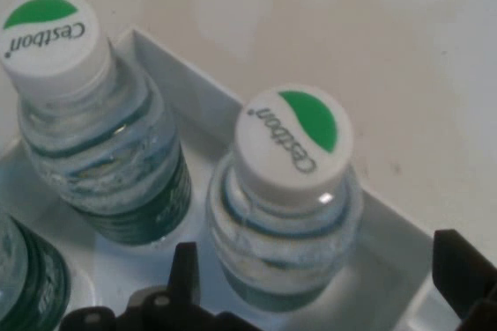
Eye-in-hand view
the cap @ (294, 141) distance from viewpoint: 15.3 centimeters.
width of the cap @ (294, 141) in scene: 3.3 centimeters.
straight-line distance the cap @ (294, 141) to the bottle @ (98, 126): 7.3 centimeters.
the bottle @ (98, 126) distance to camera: 18.7 centimeters.
